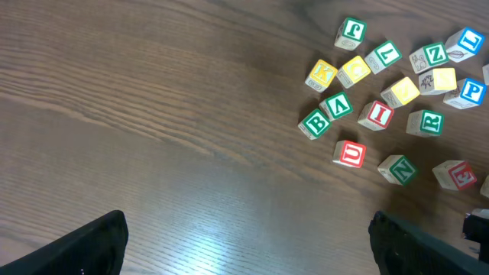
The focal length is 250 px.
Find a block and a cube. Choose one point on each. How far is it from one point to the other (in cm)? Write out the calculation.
Block: pixel (464, 98), depth ~ 33.5 cm
Cube: pixel (464, 43), depth ~ 34.1 cm
Difference across the image ~ 7.8 cm
Depth difference = 34.1 - 33.5 = 0.6 cm
Straight-line distance = sqrt(difference across the image**2 + depth difference**2) = sqrt(7.8**2 + 0.6**2) = 7.8 cm
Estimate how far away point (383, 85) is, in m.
0.368
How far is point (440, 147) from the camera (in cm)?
36.0
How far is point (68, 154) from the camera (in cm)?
36.4
